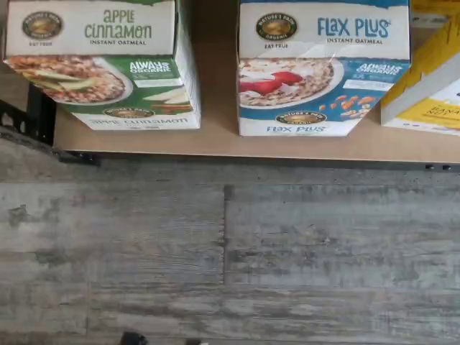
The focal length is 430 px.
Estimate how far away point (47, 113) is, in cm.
49.2
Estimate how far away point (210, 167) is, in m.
0.588
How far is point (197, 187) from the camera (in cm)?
58.5
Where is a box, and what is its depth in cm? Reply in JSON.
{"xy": [320, 61], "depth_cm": 31.4}
